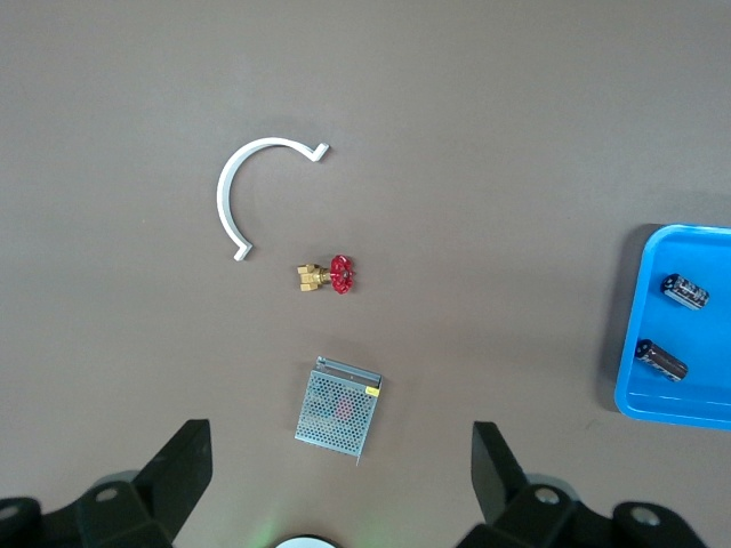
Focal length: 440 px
Find the depth of the capacitors at (661, 360).
A: 58.0 cm
B: 86.4 cm
C: 38.9 cm
A
Estimate the distance between the camera and point (51, 395).
A: 141.8 cm
B: 70.3 cm
B
Please estimate how far the tray at (697, 389) lies from point (146, 252).
A: 80.4 cm
B: 147.4 cm
A
Quick check: how far is point (693, 324) from the capacitors at (661, 360)?
A: 17.0 cm
B: 6.8 cm
C: 10.7 cm
B
What is the depth value of the tray at (697, 389)?
A: 18.2 cm
B: 60.5 cm
C: 33.2 cm
D: 10.0 cm
B
How far is it from point (319, 357) over to point (587, 39)?
A: 34.3 cm
B: 54.8 cm
C: 21.5 cm
B
What's the depth of point (693, 324) in this frame?
A: 22.8 cm
B: 58.9 cm
C: 36.7 cm
B
